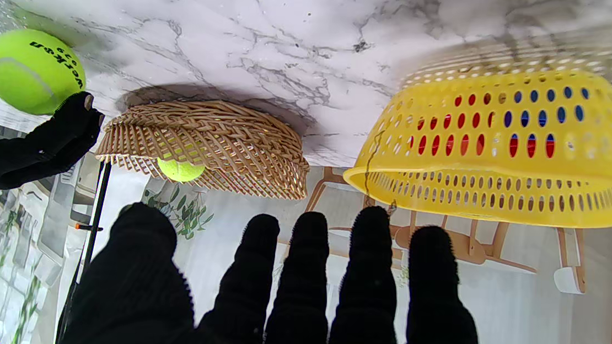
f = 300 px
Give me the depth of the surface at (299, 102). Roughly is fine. 0.28 meters
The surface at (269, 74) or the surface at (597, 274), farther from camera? the surface at (597, 274)
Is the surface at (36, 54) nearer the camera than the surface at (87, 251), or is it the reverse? the surface at (36, 54)
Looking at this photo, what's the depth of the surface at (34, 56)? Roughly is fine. 0.21 meters
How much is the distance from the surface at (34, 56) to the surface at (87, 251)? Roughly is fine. 1.05 meters
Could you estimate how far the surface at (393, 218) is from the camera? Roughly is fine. 0.70 meters
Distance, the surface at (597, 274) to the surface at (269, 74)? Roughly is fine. 0.73 meters
